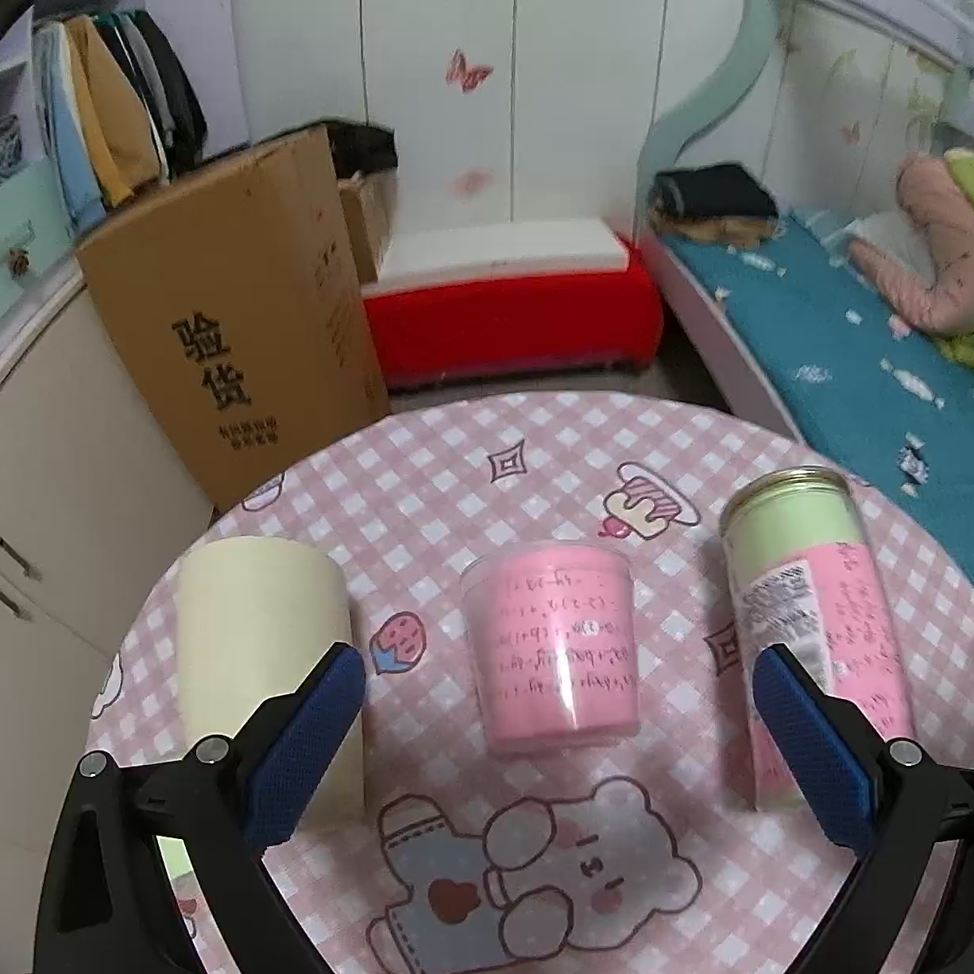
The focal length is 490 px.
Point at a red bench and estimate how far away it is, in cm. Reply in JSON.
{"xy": [512, 311], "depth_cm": 115.7}
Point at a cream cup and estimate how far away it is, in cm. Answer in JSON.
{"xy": [265, 660], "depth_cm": 13.7}
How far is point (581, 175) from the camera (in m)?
1.19
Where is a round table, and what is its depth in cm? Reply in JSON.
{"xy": [559, 914], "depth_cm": 14.4}
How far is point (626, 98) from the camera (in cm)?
99.8
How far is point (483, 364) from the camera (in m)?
1.27
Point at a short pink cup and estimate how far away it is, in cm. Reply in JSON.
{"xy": [555, 648], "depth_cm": 15.6}
